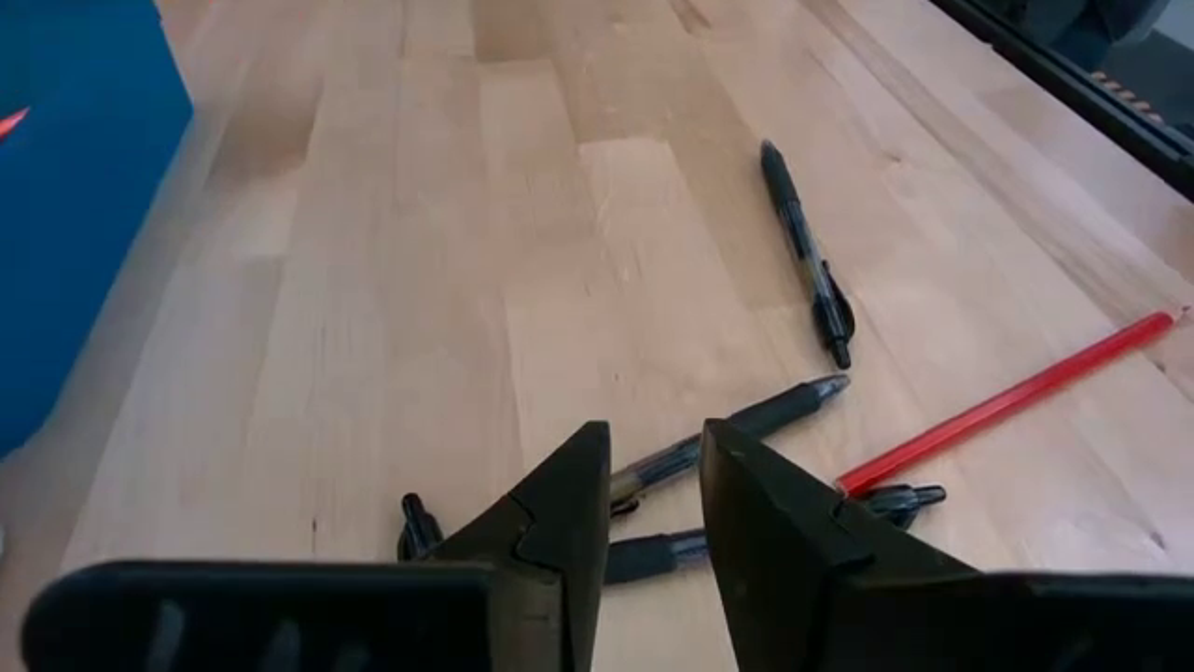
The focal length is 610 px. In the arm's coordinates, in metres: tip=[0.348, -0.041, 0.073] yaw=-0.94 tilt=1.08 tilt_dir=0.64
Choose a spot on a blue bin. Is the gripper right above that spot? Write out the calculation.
Blue bin: pixel (88, 71)
Where the gripper would land: (643, 602)
Offset right in the image ≈ -0.217 m
Offset up in the image ≈ 0.183 m
Image right, in the arm's axes = (cos(yaw), sin(yaw)) = (cos(-0.94), sin(-0.94)) = (0.590, -0.808)
Image up, in the arm's axes = (-sin(yaw), cos(yaw)) = (0.808, 0.590)
Move = offset right × image right + offset up × image up = -0.217 × (0.590, -0.808) + 0.183 × (0.808, 0.590) = (0.020, 0.283) m
Target = tip + move = (0.348, -0.041) + (0.020, 0.283) = (0.368, 0.242) m
Distance to move = √(0.020² + 0.283²) = 0.284 m
Lined up (within 0.02 m)? 0.284 ≥ 0.02, so no
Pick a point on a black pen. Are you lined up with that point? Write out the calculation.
Black pen: pixel (831, 307)
Where the gripper would land: (643, 602)
Offset right in the image ≈ 0.076 m
Offset up in the image ≈ 0.106 m
Image right, in the arm's axes = (cos(yaw), sin(yaw)) = (cos(-0.94), sin(-0.94)) = (0.590, -0.808)
Image up, in the arm's axes = (-sin(yaw), cos(yaw)) = (0.808, 0.590)
Move = offset right × image right + offset up × image up = 0.076 × (0.590, -0.808) + 0.106 × (0.808, 0.590) = (0.130, 0.001) m
Target = tip + move = (0.348, -0.041) + (0.130, 0.001) = (0.478, -0.040) m
Distance to move = √(0.130² + 0.001²) = 0.130 m
Lined up (within 0.02 m)? 0.130 ≥ 0.02, so no
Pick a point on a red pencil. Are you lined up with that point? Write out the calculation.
Red pencil: pixel (1017, 398)
Where the gripper would land: (643, 602)
Offset right in the image ≈ 0.134 m
Offset up in the image ≈ 0.067 m
Image right, in the arm's axes = (cos(yaw), sin(yaw)) = (cos(-0.94), sin(-0.94)) = (0.590, -0.808)
Image up, in the arm's axes = (-sin(yaw), cos(yaw)) = (0.808, 0.590)
Move = offset right × image right + offset up × image up = 0.134 × (0.590, -0.808) + 0.067 × (0.808, 0.590) = (0.133, -0.069) m
Target = tip + move = (0.348, -0.041) + (0.133, -0.069) = (0.481, -0.110) m
Distance to move = √(0.133² + (-0.069)²) = 0.150 m
Lined up (within 0.02 m)? 0.150 ≥ 0.02, so no
